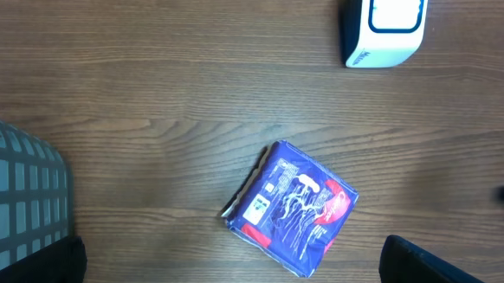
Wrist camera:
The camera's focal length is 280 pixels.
Which way to the purple packet at [287, 212] from the tool tip, left or right?
Answer: right
am i left of the grey basket at [10, 175]
(Y/N)
Answer: N
What distance along the pointing axis separates the jaws from the purple packet at [287, 212] in cm? Digits only.
Answer: 20
How far is it, along the gripper's heading, from the fingertips to the grey basket at [10, 175] in cm? Digits only.
Answer: 13
